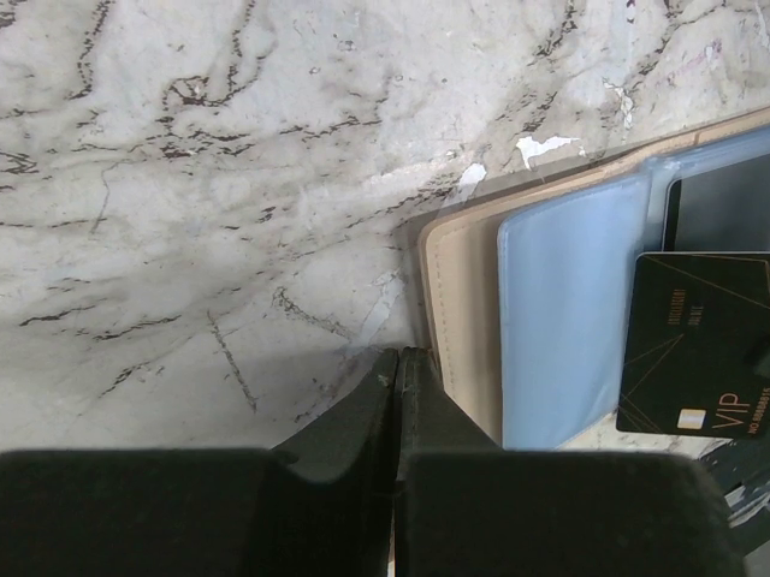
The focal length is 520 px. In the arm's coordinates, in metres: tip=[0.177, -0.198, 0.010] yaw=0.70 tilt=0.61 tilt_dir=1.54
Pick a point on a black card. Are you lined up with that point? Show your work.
Black card: pixel (717, 301)
Where the gripper would land if lowered straight down: (397, 355)
Offset right in the image ≈ 0.100 m
Offset up in the image ≈ 0.009 m
Image right, in the arm's axes = (cos(yaw), sin(yaw)) = (cos(0.70), sin(0.70)) = (0.765, 0.644)
Image up, in the arm's axes = (-sin(yaw), cos(yaw)) = (-0.644, 0.765)
Move = offset right × image right + offset up × image up = 0.100 × (0.765, 0.644) + 0.009 × (-0.644, 0.765) = (0.071, 0.071) m
Target = tip + move = (0.177, -0.198) + (0.071, 0.071) = (0.248, -0.127) m
Length of the move = √(0.071² + 0.071²) = 0.100 m
Lined up (within 0.02 m)? 0.100 ≥ 0.02, so no
